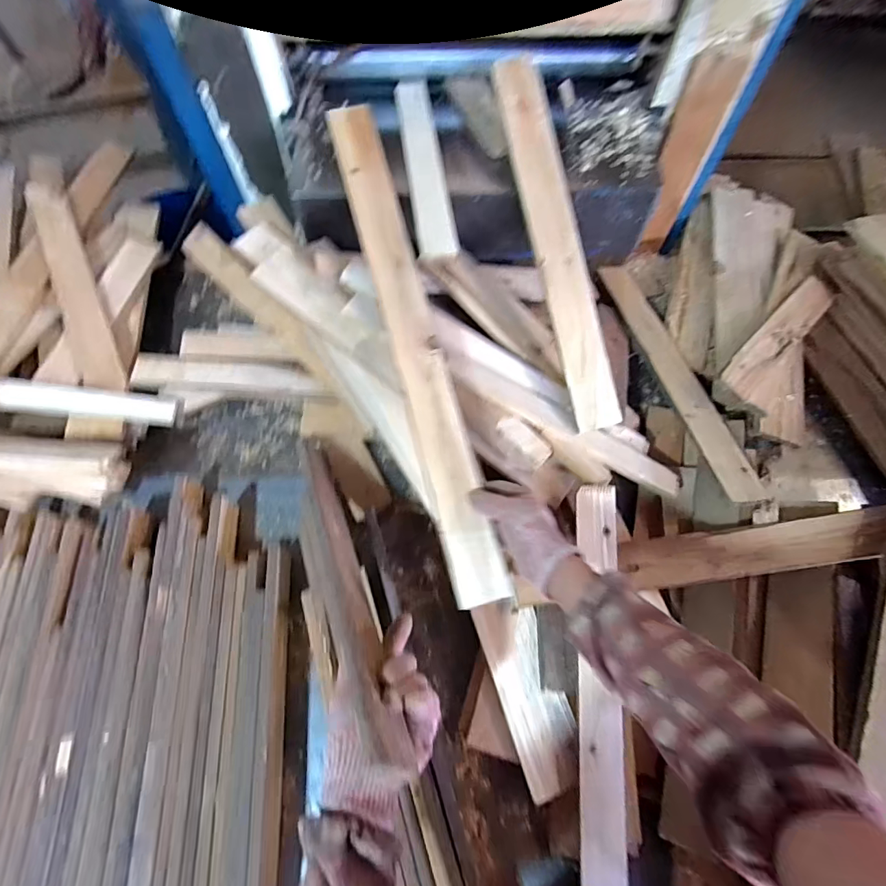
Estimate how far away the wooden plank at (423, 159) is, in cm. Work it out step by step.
Edges: (406, 81), (442, 258)
Real size ≈ 25.6 cm
Size in the image = √((442 - 406)² + (258 - 81)²) = 181 px
Focal length ≈ 470 px
Distance from the camera = focal length · real size / size in the image = 470 · 25.6 / 181 = 66.5 cm
